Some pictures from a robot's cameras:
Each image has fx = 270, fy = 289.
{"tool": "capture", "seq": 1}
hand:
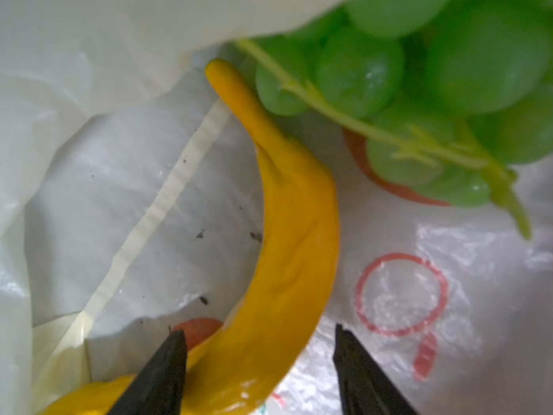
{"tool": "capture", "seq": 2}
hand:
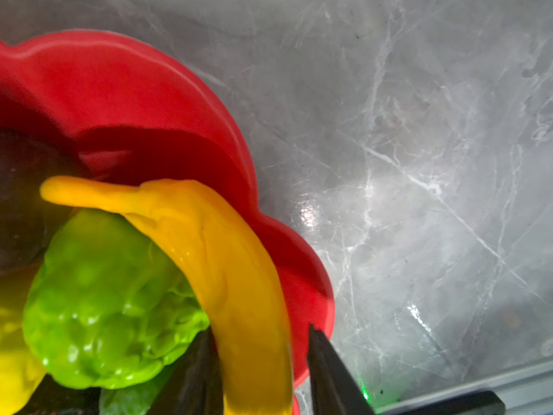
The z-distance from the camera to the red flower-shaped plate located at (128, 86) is 0.08 m.
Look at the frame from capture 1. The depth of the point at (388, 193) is 0.10 m.
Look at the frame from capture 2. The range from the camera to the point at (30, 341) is 0.08 m.
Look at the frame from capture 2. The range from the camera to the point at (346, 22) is 0.13 m.
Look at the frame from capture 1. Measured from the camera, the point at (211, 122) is 0.11 m away.
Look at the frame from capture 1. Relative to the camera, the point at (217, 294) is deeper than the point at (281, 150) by 0.03 m.
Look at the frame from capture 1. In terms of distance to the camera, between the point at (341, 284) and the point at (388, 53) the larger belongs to the point at (341, 284).
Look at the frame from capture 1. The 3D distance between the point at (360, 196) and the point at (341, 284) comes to 0.03 m.
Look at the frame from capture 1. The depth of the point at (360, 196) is 0.10 m.
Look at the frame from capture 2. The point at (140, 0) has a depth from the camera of 0.11 m.
